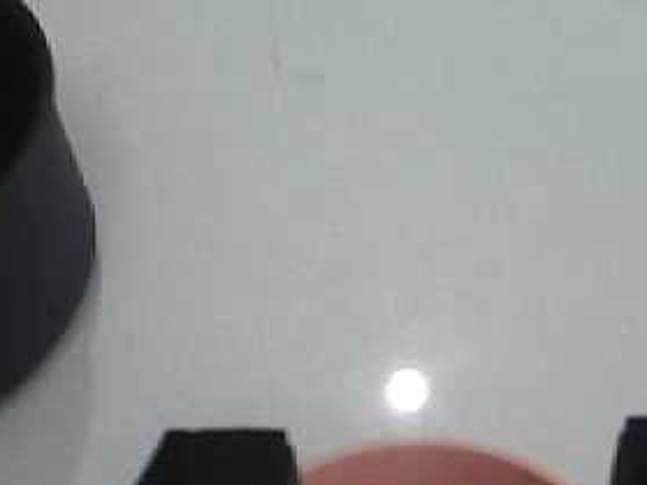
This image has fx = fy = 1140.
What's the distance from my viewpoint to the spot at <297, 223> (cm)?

Its depth is about 45.2 centimeters.

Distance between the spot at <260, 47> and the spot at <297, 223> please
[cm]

My estimate is 11.0 centimeters.

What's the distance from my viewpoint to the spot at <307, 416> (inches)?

15.6 inches or so.

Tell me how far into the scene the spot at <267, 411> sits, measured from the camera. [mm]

Depth: 398 millimeters.

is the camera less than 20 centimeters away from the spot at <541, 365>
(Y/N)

N

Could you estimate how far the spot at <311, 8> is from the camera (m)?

0.540 meters or so.

